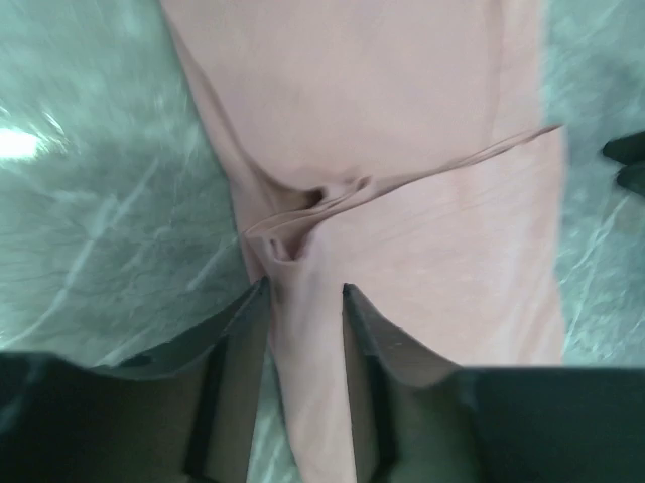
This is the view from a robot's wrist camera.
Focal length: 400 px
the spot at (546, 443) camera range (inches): 1.2
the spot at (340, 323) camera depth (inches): 8.0
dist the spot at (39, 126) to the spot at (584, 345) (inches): 19.3
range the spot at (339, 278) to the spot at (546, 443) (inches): 6.7
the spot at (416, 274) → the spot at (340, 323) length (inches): 2.3
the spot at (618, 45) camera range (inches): 14.2
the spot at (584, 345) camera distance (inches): 16.2
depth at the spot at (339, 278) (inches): 7.9
